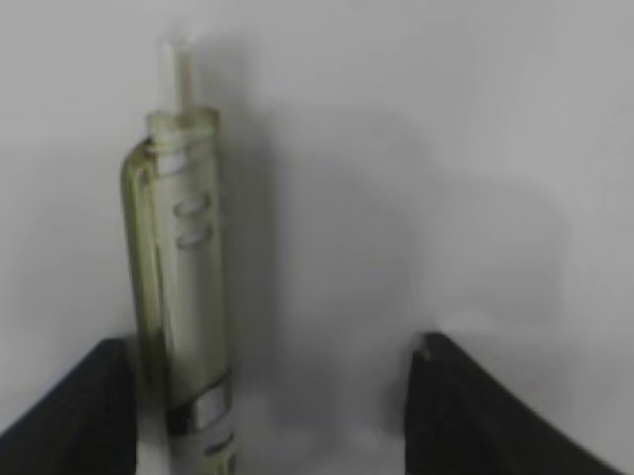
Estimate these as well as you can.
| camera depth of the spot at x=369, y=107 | 10.6cm |
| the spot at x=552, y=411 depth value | 12.5cm |
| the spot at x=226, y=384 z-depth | 11.6cm |
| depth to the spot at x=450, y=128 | 10.8cm |
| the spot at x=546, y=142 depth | 10.9cm |
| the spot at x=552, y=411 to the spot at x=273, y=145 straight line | 6.7cm |
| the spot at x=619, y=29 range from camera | 10.4cm |
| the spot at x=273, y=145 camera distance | 10.8cm |
